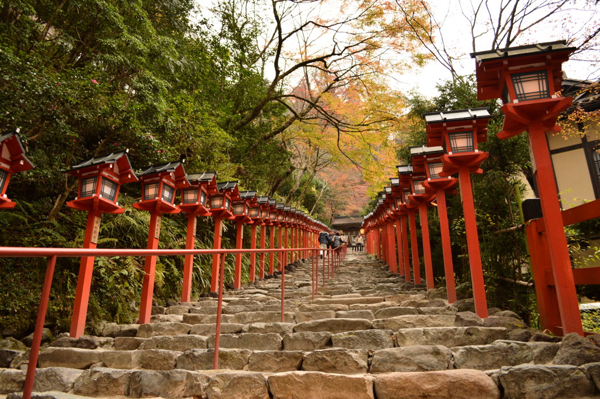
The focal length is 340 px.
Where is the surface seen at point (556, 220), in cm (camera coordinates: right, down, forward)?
(248, 20, 332)

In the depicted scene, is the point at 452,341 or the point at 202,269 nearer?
the point at 452,341

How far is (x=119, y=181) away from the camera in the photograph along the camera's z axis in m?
4.90

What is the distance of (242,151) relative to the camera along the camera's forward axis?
12125 mm

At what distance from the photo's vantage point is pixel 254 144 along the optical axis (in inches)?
508

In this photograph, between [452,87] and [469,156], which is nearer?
[469,156]

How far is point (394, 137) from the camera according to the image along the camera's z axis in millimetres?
12703

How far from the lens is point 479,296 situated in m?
4.34

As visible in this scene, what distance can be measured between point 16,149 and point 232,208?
16.9 ft

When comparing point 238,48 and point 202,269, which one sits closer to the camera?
point 202,269

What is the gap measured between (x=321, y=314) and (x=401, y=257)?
5622mm

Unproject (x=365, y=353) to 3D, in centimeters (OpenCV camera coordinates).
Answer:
(63, 148, 330)

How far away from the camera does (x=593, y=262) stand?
23.1ft

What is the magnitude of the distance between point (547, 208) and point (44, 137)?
7.02 metres

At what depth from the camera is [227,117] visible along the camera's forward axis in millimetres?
10914

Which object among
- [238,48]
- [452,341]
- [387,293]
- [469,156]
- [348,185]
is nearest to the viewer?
[452,341]

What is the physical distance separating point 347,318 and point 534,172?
2.65 meters

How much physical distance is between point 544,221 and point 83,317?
5482mm

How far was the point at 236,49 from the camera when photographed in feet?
39.0

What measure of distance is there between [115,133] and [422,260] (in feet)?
30.7

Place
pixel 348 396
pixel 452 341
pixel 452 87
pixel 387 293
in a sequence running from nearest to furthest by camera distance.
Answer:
1. pixel 348 396
2. pixel 452 341
3. pixel 387 293
4. pixel 452 87

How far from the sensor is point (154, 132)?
22.9 feet

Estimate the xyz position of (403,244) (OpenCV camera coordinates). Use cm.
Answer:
(264, 116, 877)
